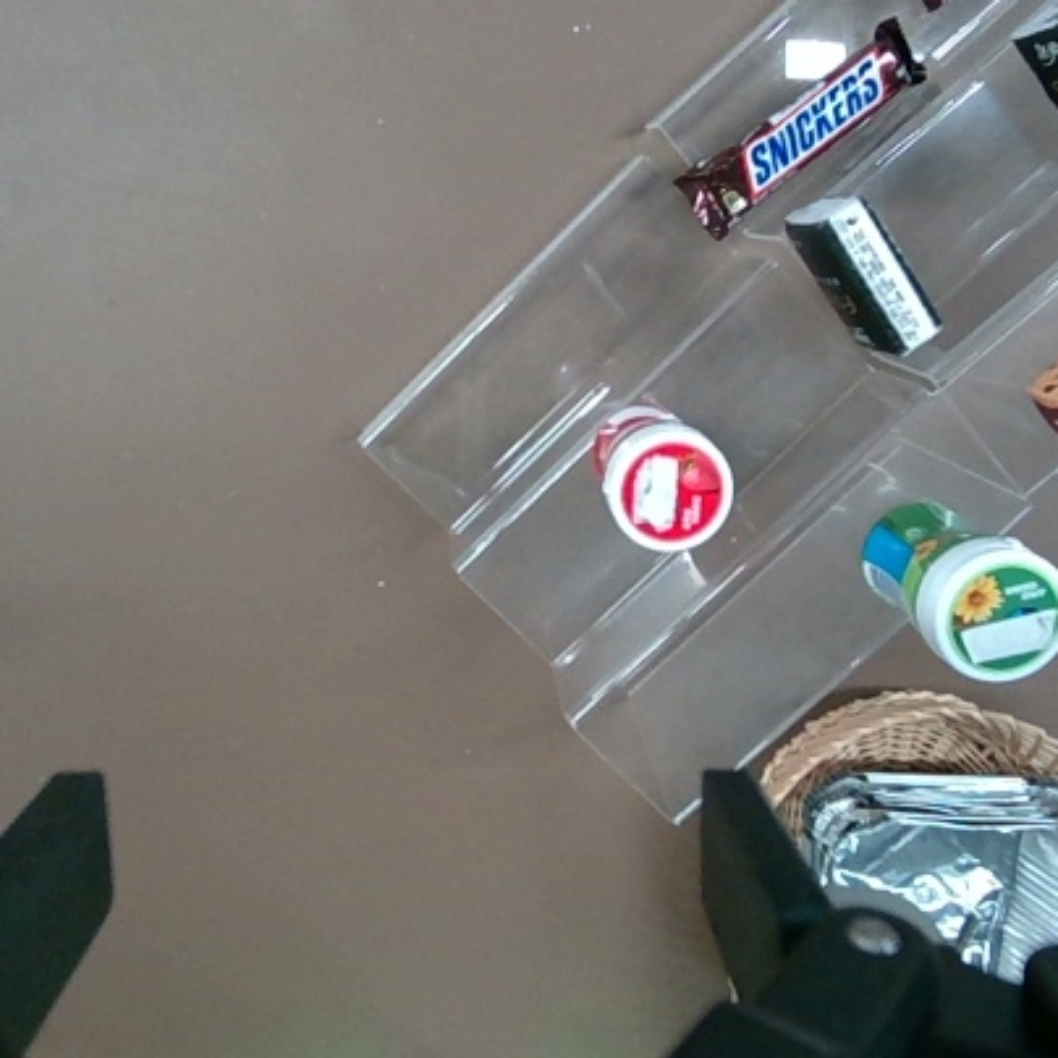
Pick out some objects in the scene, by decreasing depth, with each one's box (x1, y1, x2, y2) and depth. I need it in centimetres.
- chocolate candy bar: [676, 18, 924, 241]; 50.4 cm
- white red round container: [592, 403, 736, 553]; 41.4 cm

